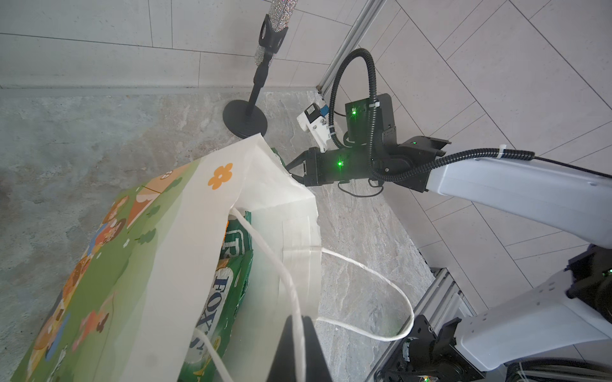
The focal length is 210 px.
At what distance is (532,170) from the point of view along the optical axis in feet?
0.780

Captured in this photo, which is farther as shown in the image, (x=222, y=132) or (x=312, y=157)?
(x=222, y=132)

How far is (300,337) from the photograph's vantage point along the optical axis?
3.01 inches

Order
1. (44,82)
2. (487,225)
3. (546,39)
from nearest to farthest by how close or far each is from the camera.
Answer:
1. (44,82)
2. (546,39)
3. (487,225)

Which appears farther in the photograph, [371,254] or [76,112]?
[371,254]

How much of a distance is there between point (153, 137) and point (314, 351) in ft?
1.570

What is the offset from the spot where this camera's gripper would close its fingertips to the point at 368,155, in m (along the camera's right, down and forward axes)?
(0.114, -0.117, 0.251)

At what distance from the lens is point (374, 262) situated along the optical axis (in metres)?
0.552

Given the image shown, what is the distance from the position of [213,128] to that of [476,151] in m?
0.483

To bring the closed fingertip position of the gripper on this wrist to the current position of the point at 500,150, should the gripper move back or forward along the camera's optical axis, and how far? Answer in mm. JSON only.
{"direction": "forward", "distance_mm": 165}

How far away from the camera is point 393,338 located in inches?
18.14

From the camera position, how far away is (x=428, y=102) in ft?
1.943

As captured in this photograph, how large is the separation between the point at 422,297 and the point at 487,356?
25.0 cm

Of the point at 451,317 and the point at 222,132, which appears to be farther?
the point at 451,317

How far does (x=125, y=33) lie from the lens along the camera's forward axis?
1.266 ft

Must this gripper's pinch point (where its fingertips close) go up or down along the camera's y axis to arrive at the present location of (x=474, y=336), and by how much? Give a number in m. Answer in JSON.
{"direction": "down", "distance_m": 0.157}

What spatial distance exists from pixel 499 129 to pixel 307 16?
53.9 centimetres

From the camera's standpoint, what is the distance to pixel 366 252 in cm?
55.5

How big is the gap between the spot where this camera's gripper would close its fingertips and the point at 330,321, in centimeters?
37.2

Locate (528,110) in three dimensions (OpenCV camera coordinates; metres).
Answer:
(0.505, -0.184, 0.468)

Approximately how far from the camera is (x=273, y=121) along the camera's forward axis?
0.589 m

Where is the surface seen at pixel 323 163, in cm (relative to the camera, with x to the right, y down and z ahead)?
(4.7, -6.3, 39.9)

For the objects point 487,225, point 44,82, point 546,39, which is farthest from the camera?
point 487,225

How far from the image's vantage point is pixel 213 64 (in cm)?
52.1

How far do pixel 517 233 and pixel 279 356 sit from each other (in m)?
0.731

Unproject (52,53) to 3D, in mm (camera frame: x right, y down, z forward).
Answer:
(-409, -229, 356)

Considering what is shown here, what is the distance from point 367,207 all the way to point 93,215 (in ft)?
1.972
